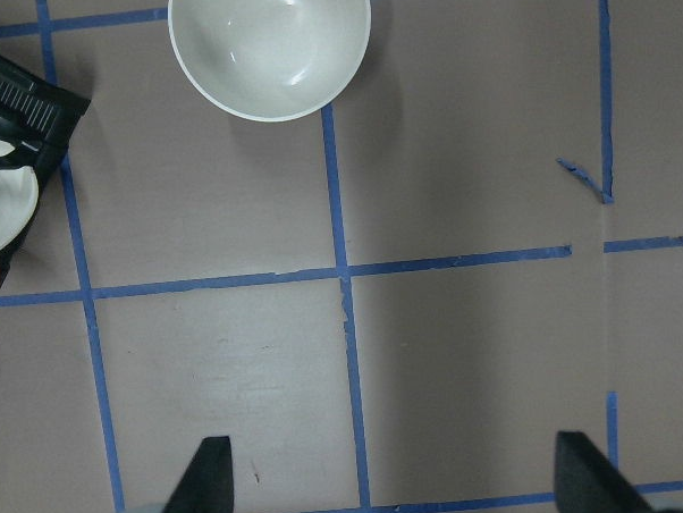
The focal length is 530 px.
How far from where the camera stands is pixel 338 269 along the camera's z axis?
1.593 ft

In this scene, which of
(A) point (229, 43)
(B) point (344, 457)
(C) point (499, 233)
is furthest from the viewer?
(B) point (344, 457)

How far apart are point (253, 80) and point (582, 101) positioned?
0.29m

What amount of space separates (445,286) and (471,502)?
216 millimetres

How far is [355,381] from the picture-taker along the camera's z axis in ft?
1.64

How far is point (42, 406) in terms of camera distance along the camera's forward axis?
1.679 ft

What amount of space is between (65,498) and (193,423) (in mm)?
154

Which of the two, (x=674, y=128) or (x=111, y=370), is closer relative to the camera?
(x=674, y=128)

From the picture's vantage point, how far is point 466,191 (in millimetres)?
472

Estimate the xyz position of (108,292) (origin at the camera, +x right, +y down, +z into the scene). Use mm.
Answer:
(-218, 33, 495)

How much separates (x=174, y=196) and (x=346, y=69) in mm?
195

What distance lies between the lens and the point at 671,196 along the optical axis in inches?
18.37

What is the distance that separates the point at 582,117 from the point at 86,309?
1.590 ft

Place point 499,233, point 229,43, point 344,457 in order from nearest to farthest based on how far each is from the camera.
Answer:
point 229,43 → point 499,233 → point 344,457

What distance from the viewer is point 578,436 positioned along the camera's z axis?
0.452 feet

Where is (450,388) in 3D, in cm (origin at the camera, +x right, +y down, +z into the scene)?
(10.4, 12.5, 49.7)

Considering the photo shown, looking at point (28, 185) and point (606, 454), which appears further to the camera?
point (606, 454)

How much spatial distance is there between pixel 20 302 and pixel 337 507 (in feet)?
1.19

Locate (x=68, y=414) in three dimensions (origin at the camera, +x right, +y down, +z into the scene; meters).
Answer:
(-0.264, 0.153, 0.512)

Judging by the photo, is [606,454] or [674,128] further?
[606,454]

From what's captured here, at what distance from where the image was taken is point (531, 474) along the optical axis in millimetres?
506

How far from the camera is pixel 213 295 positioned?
49.2cm

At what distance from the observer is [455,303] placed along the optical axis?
1.594 ft
